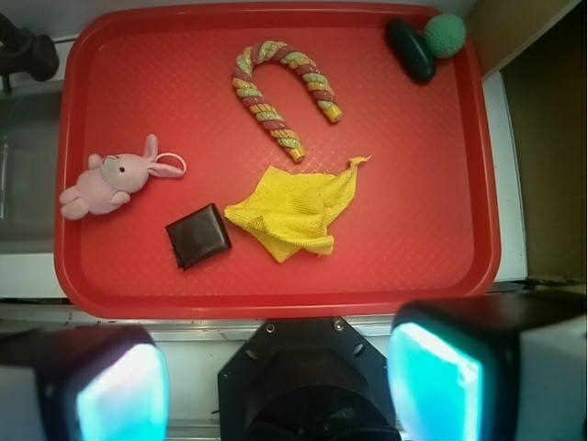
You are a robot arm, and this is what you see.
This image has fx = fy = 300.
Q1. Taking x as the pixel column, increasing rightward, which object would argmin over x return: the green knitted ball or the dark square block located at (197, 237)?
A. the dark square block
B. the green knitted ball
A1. A

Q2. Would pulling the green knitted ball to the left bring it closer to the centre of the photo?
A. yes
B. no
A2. A

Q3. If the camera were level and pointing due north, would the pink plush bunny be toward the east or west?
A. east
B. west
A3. B

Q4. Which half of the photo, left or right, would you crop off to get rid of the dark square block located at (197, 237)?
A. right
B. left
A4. B

